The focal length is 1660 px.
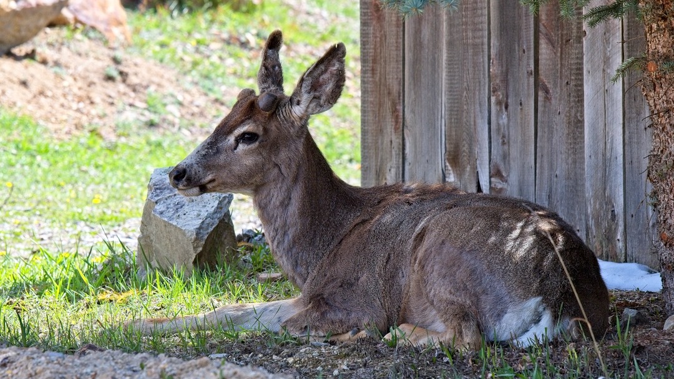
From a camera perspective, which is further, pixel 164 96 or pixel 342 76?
pixel 164 96

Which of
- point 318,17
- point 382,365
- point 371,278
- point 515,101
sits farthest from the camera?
point 318,17

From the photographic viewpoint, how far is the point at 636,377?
7.14 metres

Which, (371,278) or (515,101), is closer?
(371,278)

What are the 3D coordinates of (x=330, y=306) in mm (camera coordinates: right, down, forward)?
(-38, 686, 9742)

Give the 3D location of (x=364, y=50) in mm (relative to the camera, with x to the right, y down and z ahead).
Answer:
(231, -1188, 14164)

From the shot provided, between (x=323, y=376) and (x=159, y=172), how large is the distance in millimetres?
6063

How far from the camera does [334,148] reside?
24937 mm

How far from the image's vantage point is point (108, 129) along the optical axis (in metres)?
24.6

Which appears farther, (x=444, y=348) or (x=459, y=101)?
(x=459, y=101)

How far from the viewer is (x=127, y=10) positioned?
33.2 m

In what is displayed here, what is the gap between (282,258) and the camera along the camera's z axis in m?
10.7

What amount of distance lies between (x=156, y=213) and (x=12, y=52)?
14.5 metres

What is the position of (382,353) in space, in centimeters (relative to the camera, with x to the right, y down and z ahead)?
(23, 84, 851)

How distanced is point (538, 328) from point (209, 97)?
19.7 metres

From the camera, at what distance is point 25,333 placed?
352 inches

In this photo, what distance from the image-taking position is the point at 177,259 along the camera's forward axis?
12.7 metres

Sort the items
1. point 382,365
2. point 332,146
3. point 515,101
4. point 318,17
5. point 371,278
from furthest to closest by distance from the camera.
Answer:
1. point 318,17
2. point 332,146
3. point 515,101
4. point 371,278
5. point 382,365

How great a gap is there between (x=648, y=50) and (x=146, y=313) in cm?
394

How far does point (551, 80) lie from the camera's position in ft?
40.0

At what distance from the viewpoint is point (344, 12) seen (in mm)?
36687

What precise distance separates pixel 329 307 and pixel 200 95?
18.2 m

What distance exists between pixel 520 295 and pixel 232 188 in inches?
108
